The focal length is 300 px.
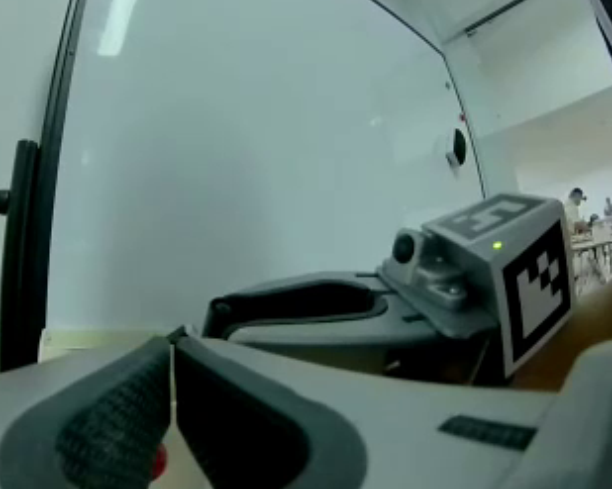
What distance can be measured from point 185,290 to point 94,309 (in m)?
0.089

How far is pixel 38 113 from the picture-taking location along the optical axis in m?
0.180

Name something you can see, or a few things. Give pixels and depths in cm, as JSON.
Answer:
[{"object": "whiteboard", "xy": [276, 119], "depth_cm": 37.3}]

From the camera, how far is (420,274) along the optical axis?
184 millimetres

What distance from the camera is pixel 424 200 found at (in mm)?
623

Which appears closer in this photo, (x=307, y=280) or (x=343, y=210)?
(x=307, y=280)

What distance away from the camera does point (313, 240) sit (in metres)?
0.398

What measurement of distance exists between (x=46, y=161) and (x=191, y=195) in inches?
5.82

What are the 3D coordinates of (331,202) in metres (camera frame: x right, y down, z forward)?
(0.036, -0.056, 0.428)

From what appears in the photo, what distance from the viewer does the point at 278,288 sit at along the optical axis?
194 millimetres

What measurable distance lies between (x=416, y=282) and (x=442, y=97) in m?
0.816

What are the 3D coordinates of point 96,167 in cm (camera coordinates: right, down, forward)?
(-18.7, -6.8, 21.9)

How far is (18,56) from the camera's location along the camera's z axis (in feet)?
0.527

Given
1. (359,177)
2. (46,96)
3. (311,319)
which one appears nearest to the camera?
(311,319)

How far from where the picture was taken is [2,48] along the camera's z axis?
14.7 centimetres

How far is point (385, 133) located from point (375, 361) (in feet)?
1.602

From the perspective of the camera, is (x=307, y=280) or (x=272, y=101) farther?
(x=272, y=101)

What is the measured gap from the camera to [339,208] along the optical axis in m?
0.438
